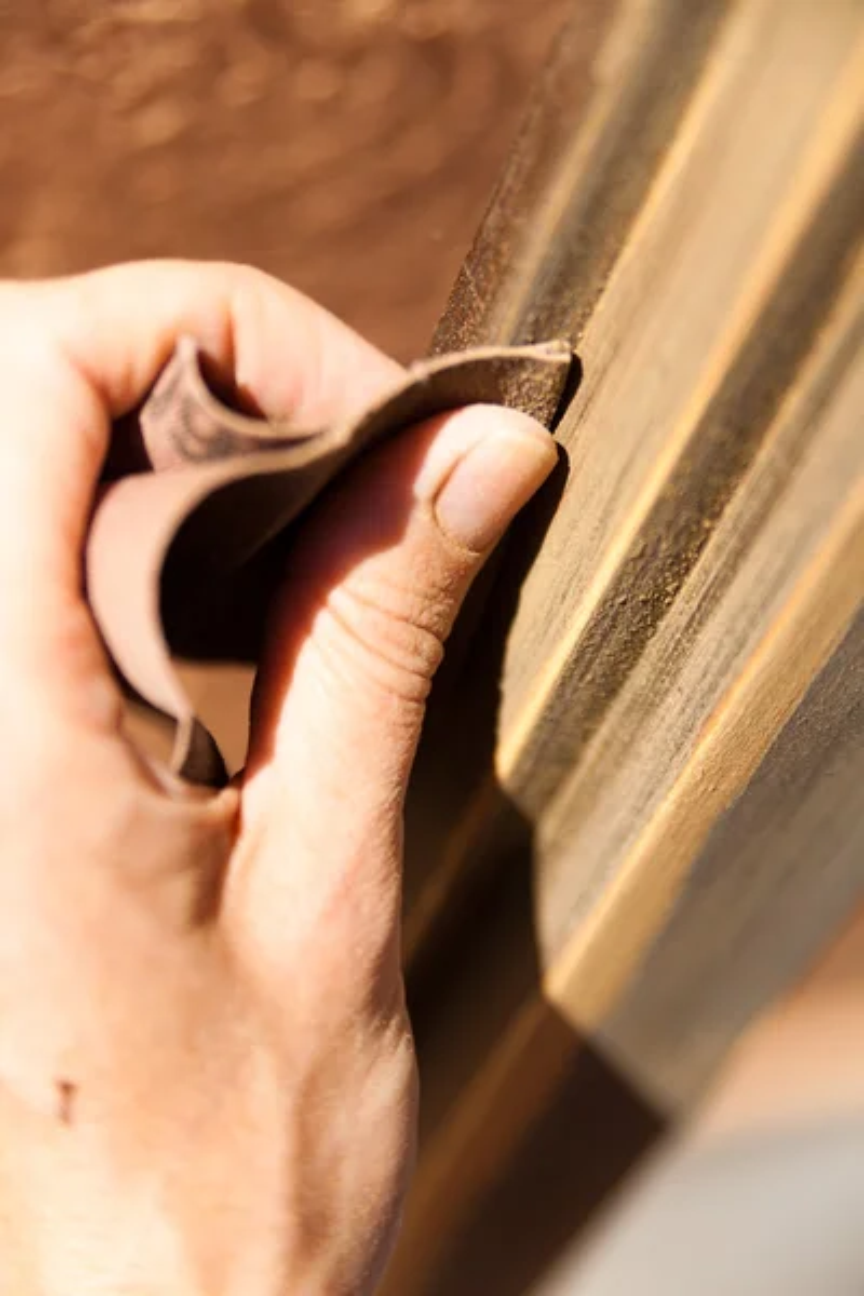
How far off is the crumpled sandpaper at column 247, row 513 from whoever took this picture? (in cm) A rough figure will do. roughly 22 centimeters
